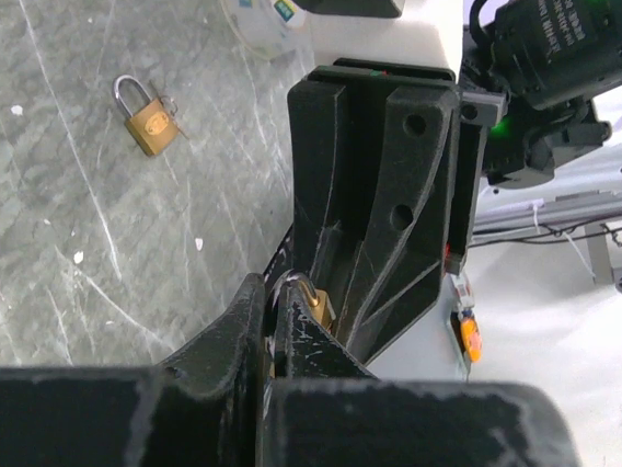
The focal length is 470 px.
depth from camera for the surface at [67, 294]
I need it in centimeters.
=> ~28.3 cm
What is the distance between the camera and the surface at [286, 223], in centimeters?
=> ~49.8 cm
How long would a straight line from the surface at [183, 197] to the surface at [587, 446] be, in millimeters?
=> ~1680 mm
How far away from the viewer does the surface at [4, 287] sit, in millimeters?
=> ~253 mm
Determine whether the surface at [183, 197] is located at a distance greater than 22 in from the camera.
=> no
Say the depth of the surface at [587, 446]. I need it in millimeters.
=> ~1534 mm
